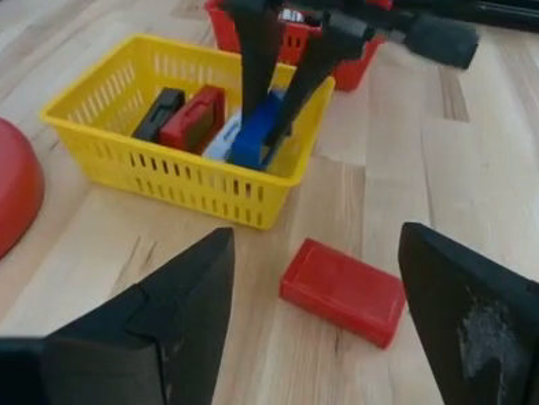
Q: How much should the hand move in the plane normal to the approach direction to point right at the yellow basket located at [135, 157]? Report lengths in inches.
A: Left 3.6 inches; down 1.0 inches
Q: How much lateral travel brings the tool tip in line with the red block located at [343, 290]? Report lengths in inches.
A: Right 0.9 inches
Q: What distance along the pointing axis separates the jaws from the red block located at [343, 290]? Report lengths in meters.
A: About 0.097 meters
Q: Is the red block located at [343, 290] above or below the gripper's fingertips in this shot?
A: Below
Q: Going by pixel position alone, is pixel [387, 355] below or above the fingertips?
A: Below
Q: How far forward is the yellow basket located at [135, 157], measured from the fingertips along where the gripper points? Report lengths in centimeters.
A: About 13.5 centimeters
